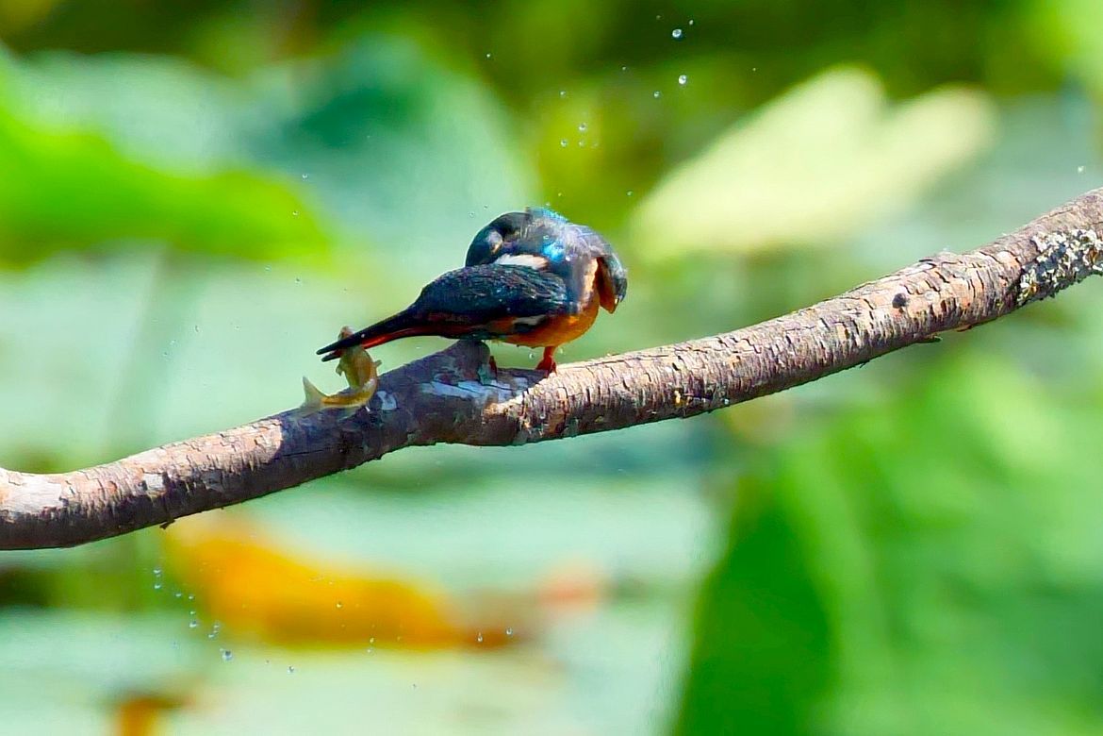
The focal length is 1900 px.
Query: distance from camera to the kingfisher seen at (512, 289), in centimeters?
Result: 74.3
